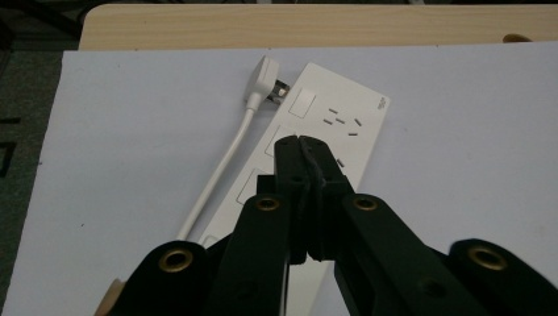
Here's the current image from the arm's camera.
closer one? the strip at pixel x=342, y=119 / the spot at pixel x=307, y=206 the spot at pixel x=307, y=206
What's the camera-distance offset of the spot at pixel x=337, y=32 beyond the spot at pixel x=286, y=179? 26.2 centimeters
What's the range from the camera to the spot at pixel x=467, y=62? 32.3 centimeters
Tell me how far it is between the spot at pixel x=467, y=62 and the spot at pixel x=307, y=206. 33.8 centimeters
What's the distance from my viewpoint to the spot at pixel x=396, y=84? 29.7 centimeters
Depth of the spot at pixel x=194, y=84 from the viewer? 27.2 centimeters
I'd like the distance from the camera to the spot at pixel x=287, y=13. 35.3 centimeters
